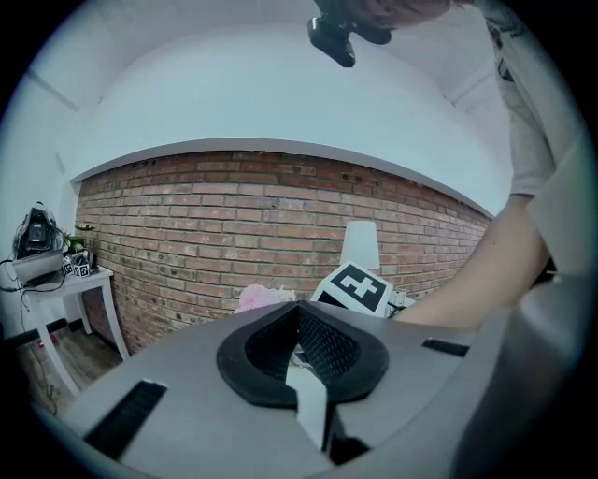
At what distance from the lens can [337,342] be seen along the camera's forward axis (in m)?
0.064

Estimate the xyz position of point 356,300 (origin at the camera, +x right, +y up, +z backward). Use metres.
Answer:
(0.051, -0.056, -0.110)

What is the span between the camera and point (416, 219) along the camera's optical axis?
2.305 feet

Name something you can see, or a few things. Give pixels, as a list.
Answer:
- flowers (255, 297)

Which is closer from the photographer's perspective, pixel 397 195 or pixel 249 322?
pixel 249 322

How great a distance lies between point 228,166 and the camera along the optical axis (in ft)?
1.935

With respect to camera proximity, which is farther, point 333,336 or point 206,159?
point 206,159

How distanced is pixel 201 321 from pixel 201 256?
326 millimetres

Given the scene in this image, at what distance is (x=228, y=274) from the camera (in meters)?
0.578

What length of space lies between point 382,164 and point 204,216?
864mm

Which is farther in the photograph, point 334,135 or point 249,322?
point 334,135

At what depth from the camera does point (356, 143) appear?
19.99 inches

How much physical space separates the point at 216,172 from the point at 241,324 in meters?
0.714

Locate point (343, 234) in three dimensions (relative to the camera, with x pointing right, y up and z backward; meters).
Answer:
(0.215, 0.008, -0.642)

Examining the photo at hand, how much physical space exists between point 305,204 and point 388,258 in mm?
520

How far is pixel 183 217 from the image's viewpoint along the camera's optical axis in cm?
55.9

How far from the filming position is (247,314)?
8.4 cm

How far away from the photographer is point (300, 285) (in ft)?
2.004
